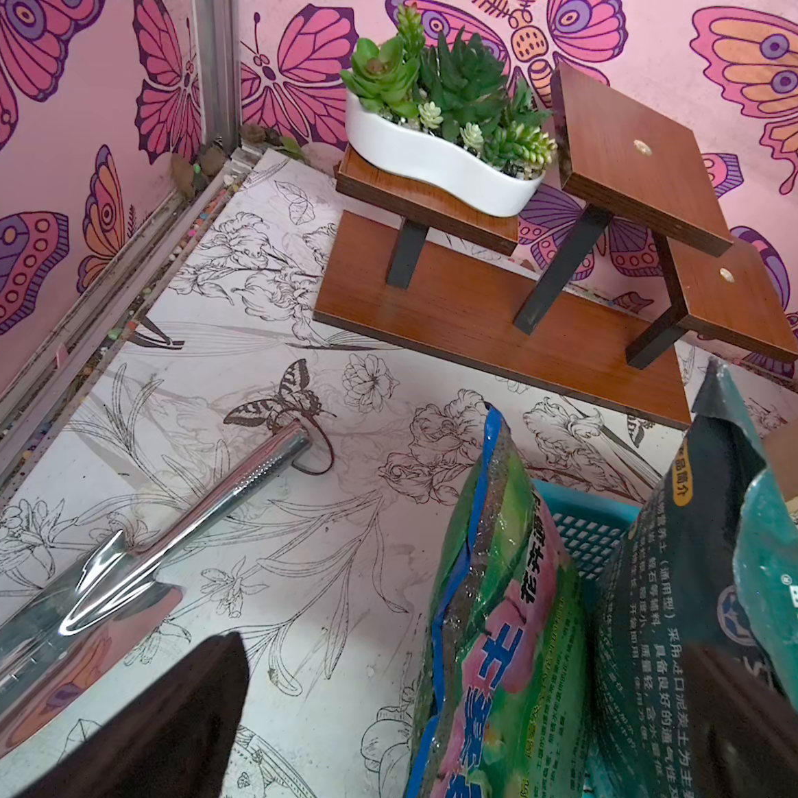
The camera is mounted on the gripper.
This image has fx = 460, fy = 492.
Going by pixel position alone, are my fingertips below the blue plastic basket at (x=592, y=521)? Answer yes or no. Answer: Yes.
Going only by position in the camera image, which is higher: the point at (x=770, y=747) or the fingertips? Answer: The fingertips.
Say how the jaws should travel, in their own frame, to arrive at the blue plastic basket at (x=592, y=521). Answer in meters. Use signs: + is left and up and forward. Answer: [-0.097, -0.145, 0.212]
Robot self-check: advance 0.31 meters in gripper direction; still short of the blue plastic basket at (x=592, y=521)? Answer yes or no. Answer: No.
